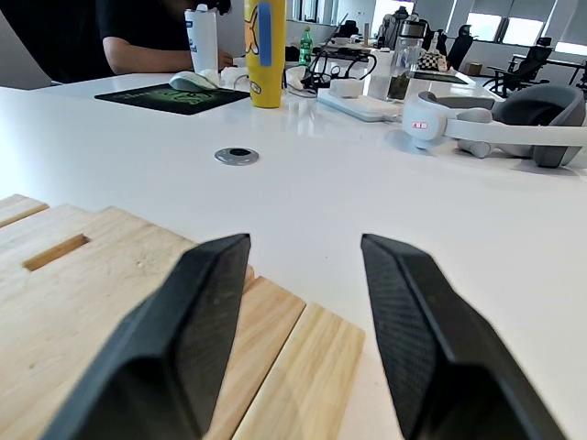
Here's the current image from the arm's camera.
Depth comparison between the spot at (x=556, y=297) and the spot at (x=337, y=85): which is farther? spot at (x=337, y=85)
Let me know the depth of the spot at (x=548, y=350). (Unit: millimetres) 164
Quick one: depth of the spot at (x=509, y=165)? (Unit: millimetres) 419
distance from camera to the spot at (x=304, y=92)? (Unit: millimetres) 818
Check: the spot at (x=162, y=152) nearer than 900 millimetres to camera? yes
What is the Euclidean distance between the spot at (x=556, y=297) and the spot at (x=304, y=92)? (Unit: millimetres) 789
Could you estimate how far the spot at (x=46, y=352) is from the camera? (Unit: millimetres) 120
